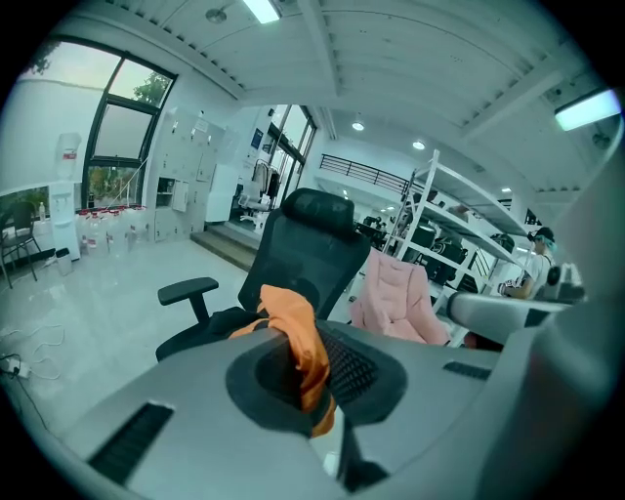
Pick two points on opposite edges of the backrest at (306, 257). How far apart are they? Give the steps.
Physical size ≈ 47.2 cm
Edge pixels: (261, 240), (353, 276)
Size in pixels = √((353 - 261)² + (276 - 240)²) = 99 px
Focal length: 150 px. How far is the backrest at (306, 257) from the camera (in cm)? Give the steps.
Distance = focal length · physical size / size in pixels = 150 · 47.2 / 99 = 71.5 cm
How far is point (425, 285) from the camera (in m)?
1.117
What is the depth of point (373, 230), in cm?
373.3
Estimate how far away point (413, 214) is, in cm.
132.8
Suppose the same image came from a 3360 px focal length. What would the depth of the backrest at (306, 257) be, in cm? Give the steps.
Distance = focal length · physical size / size in pixels = 3360 · 47.2 / 99 = 1601.9 cm
